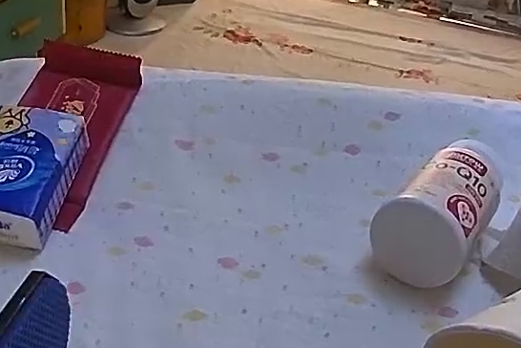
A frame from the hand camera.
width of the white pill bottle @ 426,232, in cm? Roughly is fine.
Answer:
4 centimeters.
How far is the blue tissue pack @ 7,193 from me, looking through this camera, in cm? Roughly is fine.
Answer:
25 centimeters.
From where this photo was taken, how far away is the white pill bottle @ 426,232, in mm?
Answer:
254 millimeters.
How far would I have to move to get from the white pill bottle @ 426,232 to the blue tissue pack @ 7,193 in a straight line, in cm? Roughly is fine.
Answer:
19 centimeters.
